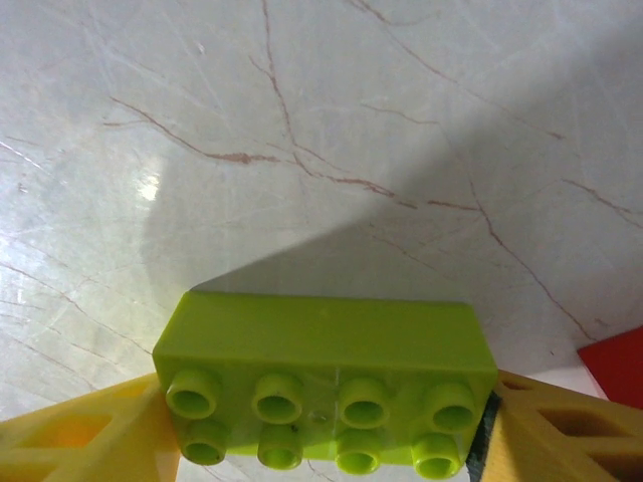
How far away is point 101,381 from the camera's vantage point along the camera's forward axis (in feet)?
0.35

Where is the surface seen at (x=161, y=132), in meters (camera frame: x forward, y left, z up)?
(0.069, 0.028, 0.020)

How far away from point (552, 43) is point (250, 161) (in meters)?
0.05

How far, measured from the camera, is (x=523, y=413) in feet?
0.22

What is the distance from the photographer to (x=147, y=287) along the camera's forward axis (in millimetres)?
89

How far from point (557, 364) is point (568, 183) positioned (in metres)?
0.05

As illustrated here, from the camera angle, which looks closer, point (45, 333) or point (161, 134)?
point (161, 134)

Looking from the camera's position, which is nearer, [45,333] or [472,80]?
[472,80]

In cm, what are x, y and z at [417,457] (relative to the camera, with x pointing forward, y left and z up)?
(8.1, -2.1, -4.4)

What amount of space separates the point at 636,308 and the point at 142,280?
0.11 m

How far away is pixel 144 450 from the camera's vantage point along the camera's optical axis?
0.07 m

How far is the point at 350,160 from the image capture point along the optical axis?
2.78 inches

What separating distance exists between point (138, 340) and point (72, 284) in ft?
0.07

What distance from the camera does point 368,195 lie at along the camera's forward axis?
74 millimetres

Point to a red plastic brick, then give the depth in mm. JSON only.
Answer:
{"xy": [615, 367], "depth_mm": 83}

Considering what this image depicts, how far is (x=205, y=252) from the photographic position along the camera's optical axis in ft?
0.27

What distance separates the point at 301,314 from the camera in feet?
0.27
